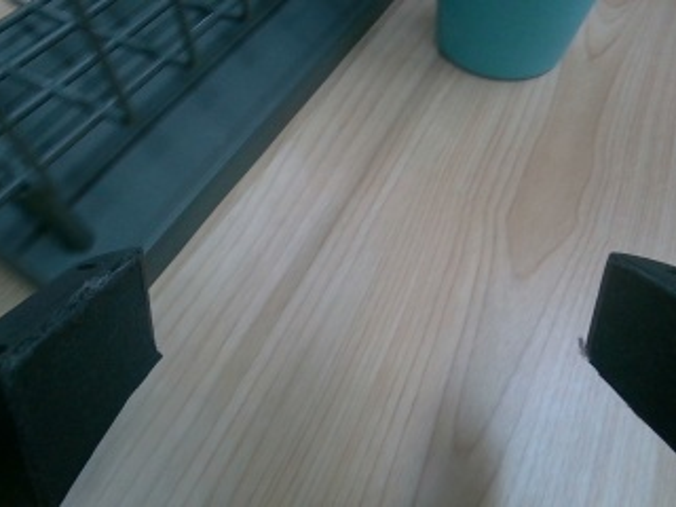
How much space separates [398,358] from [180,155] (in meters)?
0.10

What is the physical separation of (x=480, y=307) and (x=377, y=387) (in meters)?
0.04

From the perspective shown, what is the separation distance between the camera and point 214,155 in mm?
160

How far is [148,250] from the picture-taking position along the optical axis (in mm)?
142

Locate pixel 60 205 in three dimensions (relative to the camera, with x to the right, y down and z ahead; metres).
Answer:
(-0.077, -0.013, 0.124)

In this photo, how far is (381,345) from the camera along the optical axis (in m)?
0.14

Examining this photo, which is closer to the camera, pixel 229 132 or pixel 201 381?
pixel 201 381

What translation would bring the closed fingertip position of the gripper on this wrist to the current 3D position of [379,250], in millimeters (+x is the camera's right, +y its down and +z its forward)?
(7, -9, 44)

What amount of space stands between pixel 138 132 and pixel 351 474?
0.13m

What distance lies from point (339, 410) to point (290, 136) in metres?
0.11

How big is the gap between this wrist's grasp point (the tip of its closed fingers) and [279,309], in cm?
4.2

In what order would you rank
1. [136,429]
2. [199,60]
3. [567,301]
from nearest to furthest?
[136,429] → [567,301] → [199,60]

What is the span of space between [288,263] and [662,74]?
187mm

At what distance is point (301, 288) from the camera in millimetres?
149

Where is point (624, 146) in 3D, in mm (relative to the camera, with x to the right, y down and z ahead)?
(113, -42, 182)

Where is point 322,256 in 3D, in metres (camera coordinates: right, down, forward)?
(-0.005, 0.001, 0.156)

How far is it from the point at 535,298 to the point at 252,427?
96 mm

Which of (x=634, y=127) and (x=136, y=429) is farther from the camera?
(x=634, y=127)

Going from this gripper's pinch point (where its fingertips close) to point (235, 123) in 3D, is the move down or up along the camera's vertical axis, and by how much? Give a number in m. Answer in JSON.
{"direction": "up", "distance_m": 0.055}

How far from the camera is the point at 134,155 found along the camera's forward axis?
15.2 centimetres

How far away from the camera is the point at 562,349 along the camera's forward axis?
139mm

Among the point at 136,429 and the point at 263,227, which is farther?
the point at 263,227

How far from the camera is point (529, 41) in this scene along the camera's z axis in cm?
18.4

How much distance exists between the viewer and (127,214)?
0.14m

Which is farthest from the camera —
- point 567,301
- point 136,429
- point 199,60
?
point 199,60

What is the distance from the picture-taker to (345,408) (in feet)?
0.42

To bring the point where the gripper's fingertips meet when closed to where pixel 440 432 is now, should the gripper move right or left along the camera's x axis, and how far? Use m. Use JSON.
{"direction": "right", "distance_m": 0.021}
